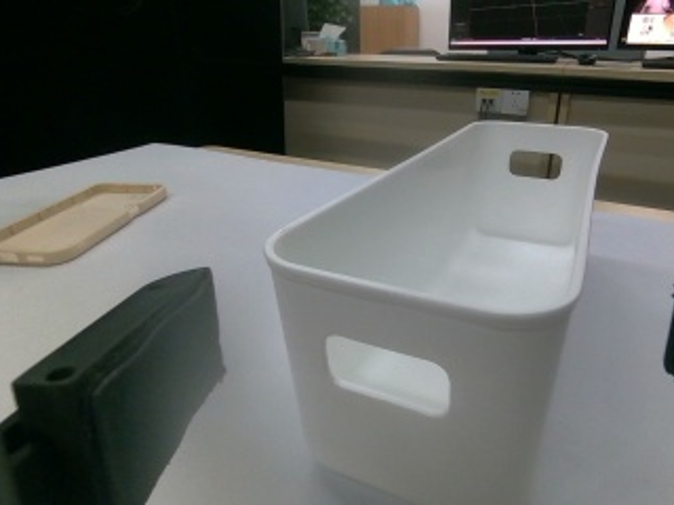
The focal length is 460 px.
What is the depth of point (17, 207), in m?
0.453
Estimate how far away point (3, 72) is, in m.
1.180
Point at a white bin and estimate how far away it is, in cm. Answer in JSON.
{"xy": [426, 270], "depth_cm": 30.5}
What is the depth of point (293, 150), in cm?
190.8
